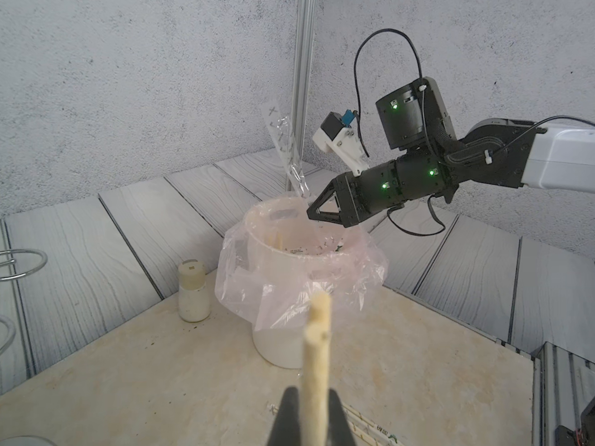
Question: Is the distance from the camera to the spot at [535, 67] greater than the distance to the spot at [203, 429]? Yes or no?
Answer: Yes.

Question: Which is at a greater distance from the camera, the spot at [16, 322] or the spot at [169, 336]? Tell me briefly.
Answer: The farther one is the spot at [169, 336].

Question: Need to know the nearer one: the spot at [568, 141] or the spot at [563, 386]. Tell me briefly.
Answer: Closer: the spot at [568, 141]

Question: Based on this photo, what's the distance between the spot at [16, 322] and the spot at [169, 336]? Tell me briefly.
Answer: Approximately 223 mm.

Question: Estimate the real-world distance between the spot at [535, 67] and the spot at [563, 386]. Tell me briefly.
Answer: That's roughly 543 mm.

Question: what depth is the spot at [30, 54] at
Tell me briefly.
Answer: Roughly 387 mm.

